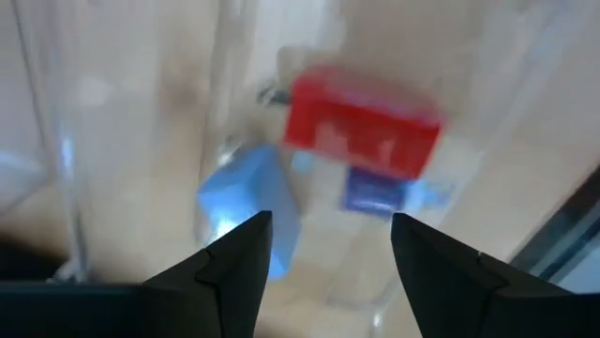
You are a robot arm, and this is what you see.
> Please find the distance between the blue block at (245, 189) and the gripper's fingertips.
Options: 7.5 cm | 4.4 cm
4.4 cm
